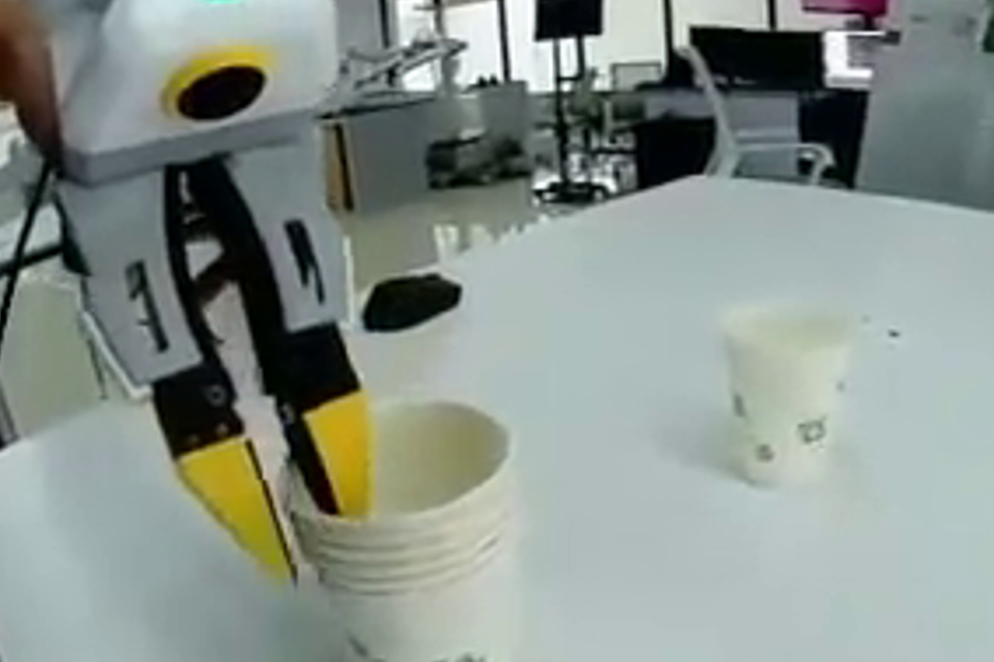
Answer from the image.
the single paper cup length = 92 millimeters
the single paper cup depth = 346 millimeters
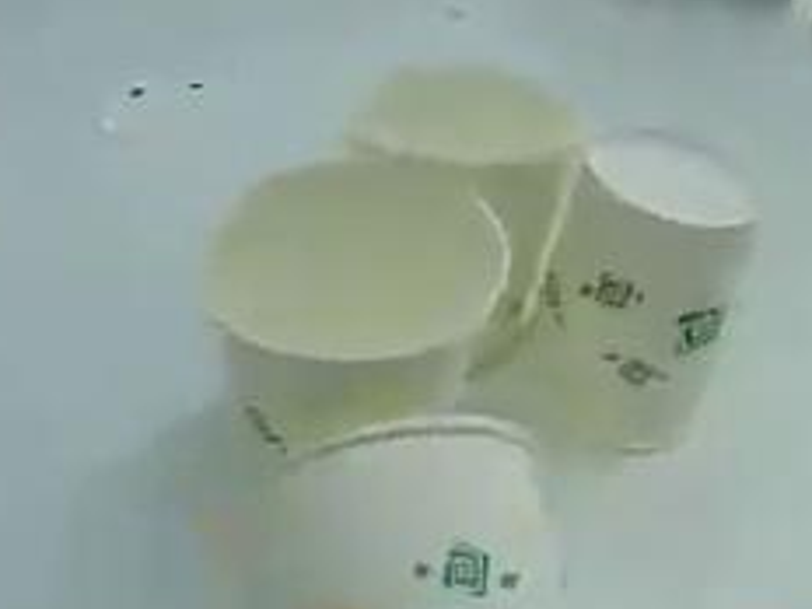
the upright cup depth = 152 millimeters
